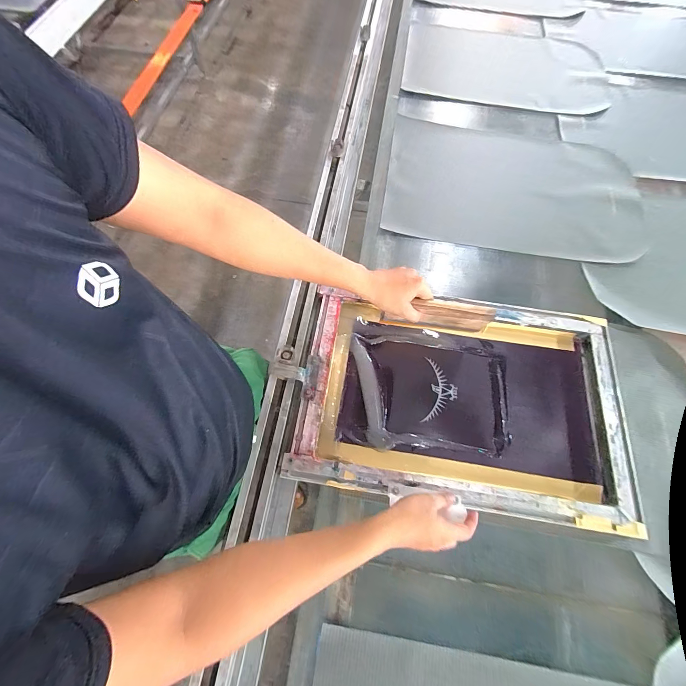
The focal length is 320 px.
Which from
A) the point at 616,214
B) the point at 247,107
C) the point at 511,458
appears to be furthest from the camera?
the point at 247,107

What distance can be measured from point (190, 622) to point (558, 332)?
0.73 metres

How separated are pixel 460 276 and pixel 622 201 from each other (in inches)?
18.65

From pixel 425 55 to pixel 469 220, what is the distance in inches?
32.13

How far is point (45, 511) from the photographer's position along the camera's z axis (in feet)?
0.59

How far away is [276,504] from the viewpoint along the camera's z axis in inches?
21.45

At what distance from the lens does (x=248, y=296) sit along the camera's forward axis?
1562mm

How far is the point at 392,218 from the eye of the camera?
79.5 centimetres

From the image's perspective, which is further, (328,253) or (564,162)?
(564,162)

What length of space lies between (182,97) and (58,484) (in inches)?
99.73

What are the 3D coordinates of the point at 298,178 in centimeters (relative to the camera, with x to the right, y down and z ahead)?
(-26.9, -98.9, 193.7)

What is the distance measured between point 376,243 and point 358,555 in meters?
0.62

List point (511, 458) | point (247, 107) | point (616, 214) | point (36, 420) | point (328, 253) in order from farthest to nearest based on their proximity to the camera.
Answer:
point (247, 107)
point (616, 214)
point (511, 458)
point (328, 253)
point (36, 420)

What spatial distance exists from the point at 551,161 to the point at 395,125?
1.421 feet

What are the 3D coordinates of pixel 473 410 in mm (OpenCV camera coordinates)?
(245, 126, 605)

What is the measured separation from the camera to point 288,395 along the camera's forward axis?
590 millimetres

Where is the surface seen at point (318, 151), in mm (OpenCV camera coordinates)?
(-144, -1134, 1908)

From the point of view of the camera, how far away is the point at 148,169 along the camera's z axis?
284 millimetres

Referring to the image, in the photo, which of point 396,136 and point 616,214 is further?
point 396,136

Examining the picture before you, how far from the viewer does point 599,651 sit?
0.46 m

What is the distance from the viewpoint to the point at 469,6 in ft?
3.69

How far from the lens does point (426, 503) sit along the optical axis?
430 mm

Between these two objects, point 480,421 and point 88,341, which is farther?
point 480,421
